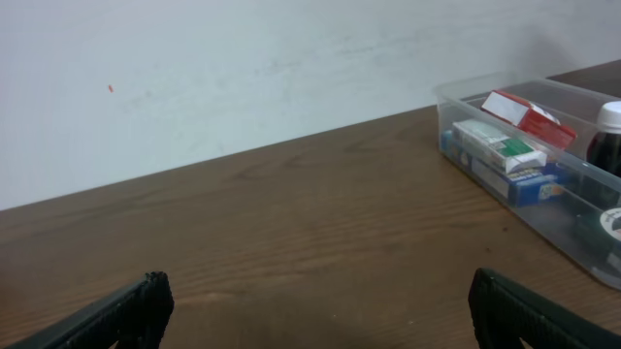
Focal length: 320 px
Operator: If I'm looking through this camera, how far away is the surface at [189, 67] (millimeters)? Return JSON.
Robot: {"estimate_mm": 537}
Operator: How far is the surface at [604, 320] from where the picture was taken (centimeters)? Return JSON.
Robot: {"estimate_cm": 23.6}
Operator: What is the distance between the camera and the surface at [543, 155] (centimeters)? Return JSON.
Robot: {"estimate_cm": 32.3}
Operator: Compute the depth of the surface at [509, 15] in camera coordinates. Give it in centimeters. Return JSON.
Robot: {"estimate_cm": 60.1}
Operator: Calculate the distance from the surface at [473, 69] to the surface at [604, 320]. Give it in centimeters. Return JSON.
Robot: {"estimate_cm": 52.8}
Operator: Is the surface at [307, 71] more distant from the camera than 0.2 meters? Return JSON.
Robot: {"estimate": true}
